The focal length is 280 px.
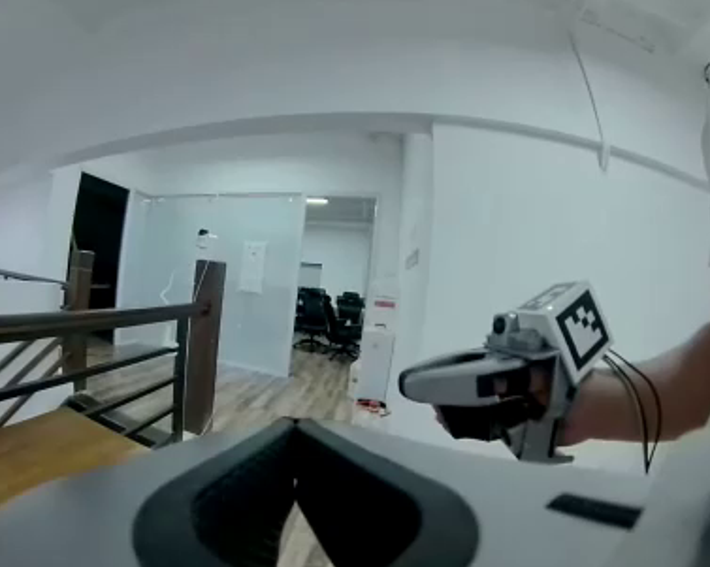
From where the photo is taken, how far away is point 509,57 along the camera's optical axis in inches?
55.59

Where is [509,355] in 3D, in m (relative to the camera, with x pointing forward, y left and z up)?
(0.255, -0.143, -0.064)

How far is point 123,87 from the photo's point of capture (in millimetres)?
1570

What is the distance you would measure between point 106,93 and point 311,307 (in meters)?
4.596

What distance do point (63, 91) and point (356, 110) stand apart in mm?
3107

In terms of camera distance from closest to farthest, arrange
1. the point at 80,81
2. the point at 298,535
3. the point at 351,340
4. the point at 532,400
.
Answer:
the point at 532,400 < the point at 298,535 < the point at 80,81 < the point at 351,340

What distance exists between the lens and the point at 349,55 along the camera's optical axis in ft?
4.805

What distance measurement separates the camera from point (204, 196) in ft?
11.827

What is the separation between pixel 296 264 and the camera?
3.578 metres

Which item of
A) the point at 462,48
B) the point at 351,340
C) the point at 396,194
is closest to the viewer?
the point at 462,48

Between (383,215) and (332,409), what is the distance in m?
2.305

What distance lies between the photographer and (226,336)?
3.556 m

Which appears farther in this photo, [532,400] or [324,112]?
[324,112]

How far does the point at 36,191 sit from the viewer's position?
1.949m

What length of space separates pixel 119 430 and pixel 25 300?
1.256 metres

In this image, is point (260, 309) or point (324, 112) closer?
point (324, 112)

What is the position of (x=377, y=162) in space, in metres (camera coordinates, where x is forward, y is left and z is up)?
(3.520, -0.324, 1.519)

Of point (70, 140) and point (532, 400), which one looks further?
point (70, 140)

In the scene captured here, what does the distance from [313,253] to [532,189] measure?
4.636 metres

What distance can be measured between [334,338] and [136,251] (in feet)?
12.230

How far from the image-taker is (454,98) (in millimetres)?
1424

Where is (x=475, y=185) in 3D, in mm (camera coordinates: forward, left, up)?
(1465, -644, 505)

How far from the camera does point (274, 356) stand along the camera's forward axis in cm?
356.2
